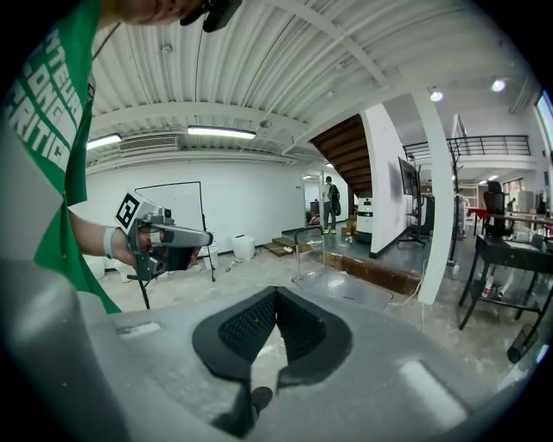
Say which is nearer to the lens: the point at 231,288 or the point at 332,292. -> the point at 332,292
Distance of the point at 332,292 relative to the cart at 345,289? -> 0.16 m
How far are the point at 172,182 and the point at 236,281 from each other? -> 2.72 m
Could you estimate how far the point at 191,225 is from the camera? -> 2.02 m
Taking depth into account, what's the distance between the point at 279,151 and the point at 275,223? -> 2.14 m
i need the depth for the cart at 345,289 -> 1.32 m
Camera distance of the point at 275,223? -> 3.95 m
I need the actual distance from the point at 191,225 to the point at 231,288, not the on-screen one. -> 1.23 m
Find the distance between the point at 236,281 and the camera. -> 2.02 m
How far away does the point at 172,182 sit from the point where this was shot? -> 2.57 m
